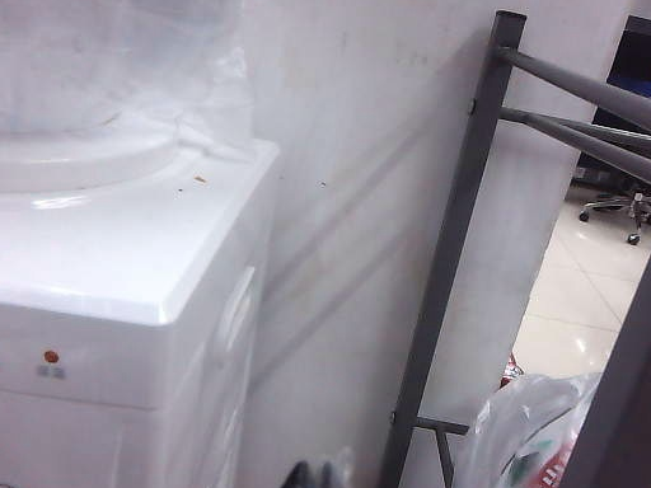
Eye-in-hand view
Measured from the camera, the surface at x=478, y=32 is 441 millimeters away.
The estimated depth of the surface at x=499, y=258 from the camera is 513 millimeters.
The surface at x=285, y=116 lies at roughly 480 millimeters from the camera.
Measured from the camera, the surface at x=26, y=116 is 284 millimeters away.
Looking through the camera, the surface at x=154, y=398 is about 229 millimeters away.
